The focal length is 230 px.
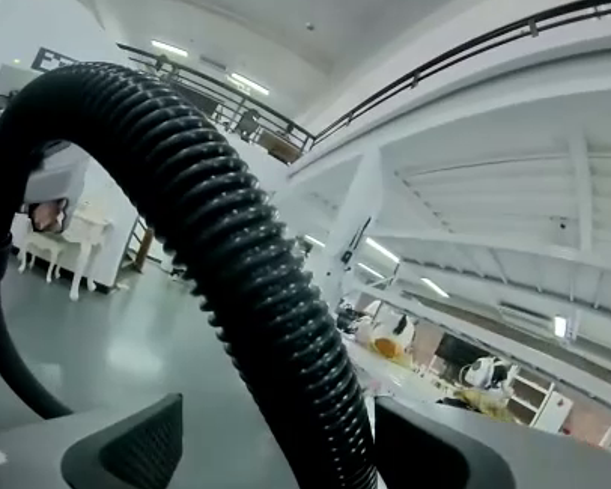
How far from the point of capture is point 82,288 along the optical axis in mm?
1584

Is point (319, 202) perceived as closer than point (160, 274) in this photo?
No

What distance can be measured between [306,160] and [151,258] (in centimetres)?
352.2

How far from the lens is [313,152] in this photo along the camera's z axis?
3.289 m

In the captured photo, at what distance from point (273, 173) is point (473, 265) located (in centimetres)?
367.7

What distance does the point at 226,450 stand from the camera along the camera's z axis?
85.5cm

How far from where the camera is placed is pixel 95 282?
174.6 centimetres

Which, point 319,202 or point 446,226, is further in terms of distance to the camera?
point 319,202

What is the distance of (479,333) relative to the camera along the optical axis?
828 millimetres

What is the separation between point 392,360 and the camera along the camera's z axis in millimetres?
1505

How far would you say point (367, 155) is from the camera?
2.121 meters

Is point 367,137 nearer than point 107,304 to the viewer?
No

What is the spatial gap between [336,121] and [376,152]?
229.7 cm

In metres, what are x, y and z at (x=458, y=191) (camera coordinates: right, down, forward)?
(1.716, -0.632, 2.400)

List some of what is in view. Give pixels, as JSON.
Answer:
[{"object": "hose", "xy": [231, 255]}]

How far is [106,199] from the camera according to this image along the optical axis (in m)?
1.800

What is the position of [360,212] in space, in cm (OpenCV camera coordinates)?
(45.8, -26.7, 192.1)

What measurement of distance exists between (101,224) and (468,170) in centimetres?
343.0
